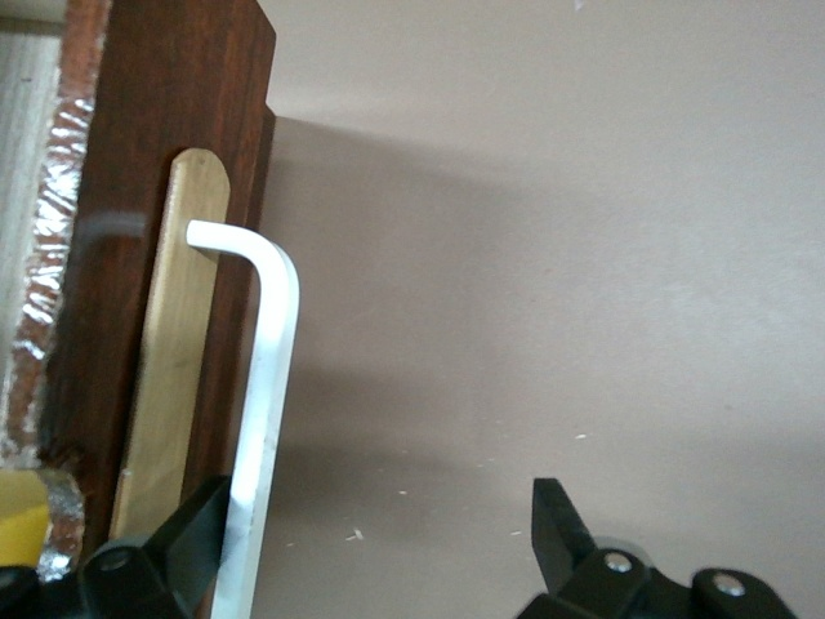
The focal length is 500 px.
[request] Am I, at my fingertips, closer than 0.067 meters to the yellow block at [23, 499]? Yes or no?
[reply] no
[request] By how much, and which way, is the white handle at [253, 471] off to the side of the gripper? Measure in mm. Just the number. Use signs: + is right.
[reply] -35
